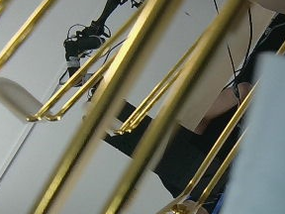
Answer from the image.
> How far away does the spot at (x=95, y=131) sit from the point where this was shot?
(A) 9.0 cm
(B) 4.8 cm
(A) 9.0 cm
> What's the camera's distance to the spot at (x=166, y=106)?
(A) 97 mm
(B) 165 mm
(A) 97 mm
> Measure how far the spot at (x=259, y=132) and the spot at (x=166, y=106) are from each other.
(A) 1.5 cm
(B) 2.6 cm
(B) 2.6 cm
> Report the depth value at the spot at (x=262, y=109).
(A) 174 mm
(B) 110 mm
(B) 110 mm
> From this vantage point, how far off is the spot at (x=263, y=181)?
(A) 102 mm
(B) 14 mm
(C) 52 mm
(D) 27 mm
(A) 102 mm
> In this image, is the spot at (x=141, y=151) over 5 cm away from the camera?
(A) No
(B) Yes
(B) Yes
